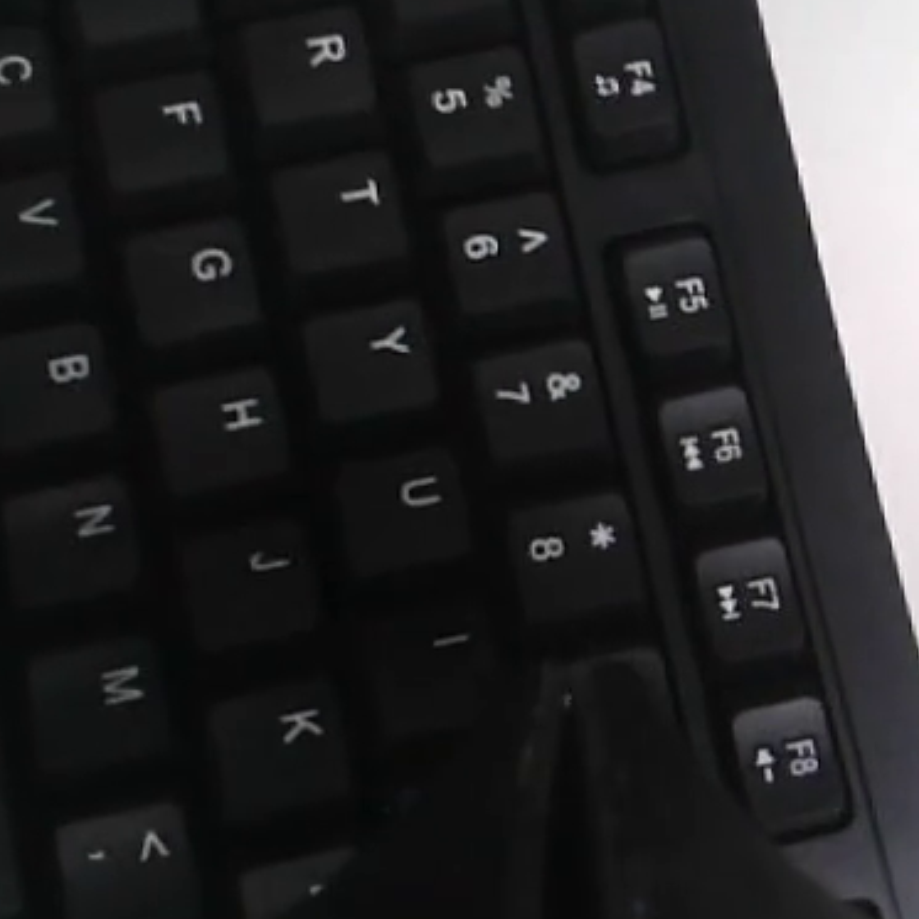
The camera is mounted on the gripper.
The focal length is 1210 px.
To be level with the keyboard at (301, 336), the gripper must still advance 4.1 centimeters.
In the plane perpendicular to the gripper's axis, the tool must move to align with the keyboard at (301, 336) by 3.1 centimeters left and 3.8 centimeters up.
